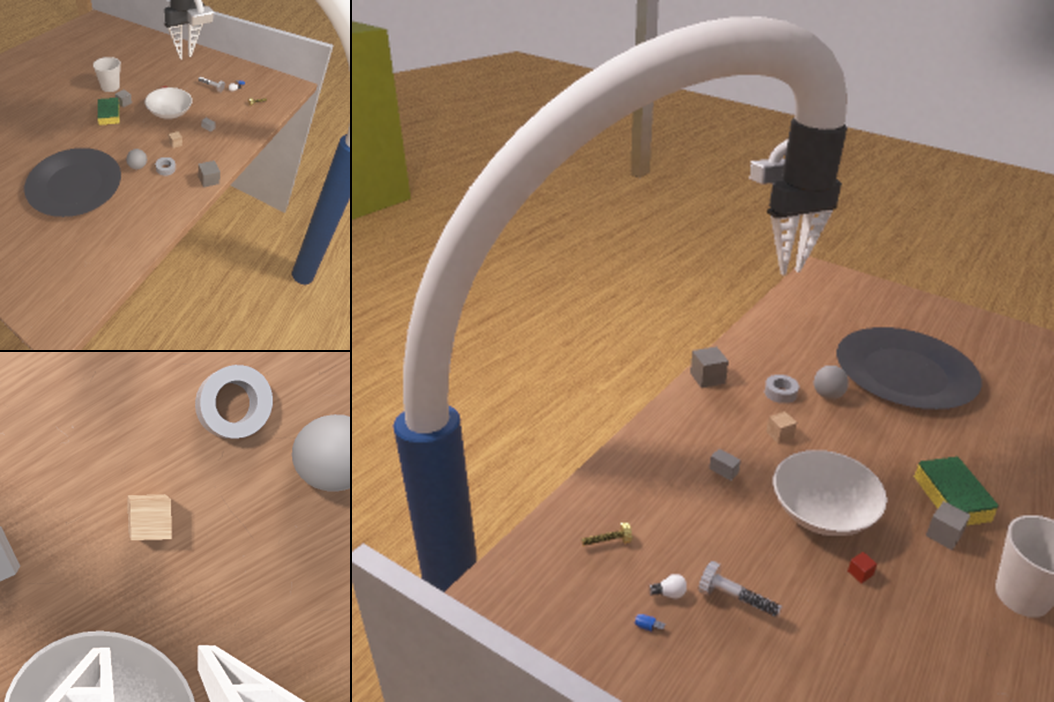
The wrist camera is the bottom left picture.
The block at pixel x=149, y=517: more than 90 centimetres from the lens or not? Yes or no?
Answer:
no
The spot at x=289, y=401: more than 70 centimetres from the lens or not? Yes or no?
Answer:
no
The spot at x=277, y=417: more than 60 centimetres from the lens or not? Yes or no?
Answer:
no
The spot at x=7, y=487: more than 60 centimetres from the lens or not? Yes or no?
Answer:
no
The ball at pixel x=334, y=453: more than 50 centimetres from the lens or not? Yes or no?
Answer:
no
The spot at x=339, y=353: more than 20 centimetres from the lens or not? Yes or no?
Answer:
yes
